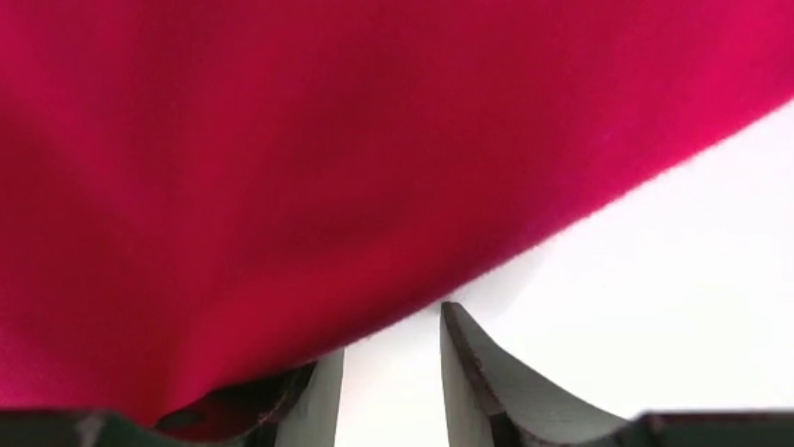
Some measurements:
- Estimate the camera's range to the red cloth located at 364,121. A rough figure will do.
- approx. 11 cm
